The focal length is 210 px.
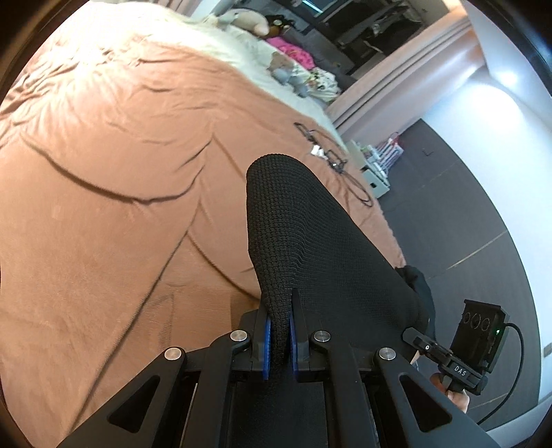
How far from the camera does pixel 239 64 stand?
2.086 feet

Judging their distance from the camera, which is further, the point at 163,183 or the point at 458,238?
the point at 458,238

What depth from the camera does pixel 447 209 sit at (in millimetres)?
1229

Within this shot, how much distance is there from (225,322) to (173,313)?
0.061m

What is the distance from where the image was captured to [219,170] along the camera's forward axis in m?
0.349

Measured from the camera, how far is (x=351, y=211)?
60.5 cm

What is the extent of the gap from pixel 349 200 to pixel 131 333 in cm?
62.5

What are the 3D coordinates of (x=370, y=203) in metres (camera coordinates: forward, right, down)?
(0.708, 0.338, -0.133)

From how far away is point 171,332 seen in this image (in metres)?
0.182

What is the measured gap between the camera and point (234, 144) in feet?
1.336

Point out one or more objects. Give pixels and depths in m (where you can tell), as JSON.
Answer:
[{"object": "pants", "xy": [311, 248]}, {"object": "bed", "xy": [104, 172], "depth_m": 0.200}]

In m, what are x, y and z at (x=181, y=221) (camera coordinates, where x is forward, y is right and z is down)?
(0.254, -0.123, -0.024)

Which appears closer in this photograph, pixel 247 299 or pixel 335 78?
pixel 247 299

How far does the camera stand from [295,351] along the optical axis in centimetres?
7.2

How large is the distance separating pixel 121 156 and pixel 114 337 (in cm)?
24.3

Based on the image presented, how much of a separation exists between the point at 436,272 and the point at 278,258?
5.330 ft

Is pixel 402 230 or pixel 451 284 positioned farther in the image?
pixel 402 230

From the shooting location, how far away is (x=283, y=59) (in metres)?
1.091
